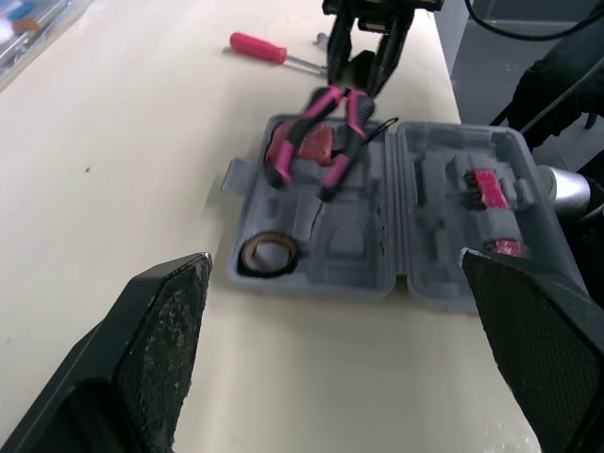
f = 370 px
Distance from camera: which is greater, the tape roll seen at (268, 252) or the red tape measure seen at (320, 145)? the red tape measure
nearer the camera? point (260, 94) or point (224, 226) point (224, 226)
Which is farther out, point (253, 112) or point (260, 372)? point (253, 112)
If I'm looking through this camera, how far away is point (139, 365)? Use centimeters. Don't use digits. six centimetres
Which one is closer up, point (490, 329) or point (438, 188)? point (490, 329)
How far do you reckon the tape roll seen at (268, 252) is from point (224, 226)? Use centimeters. Don't use digits. five centimetres
In the actual world, the red tape measure seen at (320, 145) is how far from point (438, 188)? Use centimeters. Don't use digits. eleven centimetres
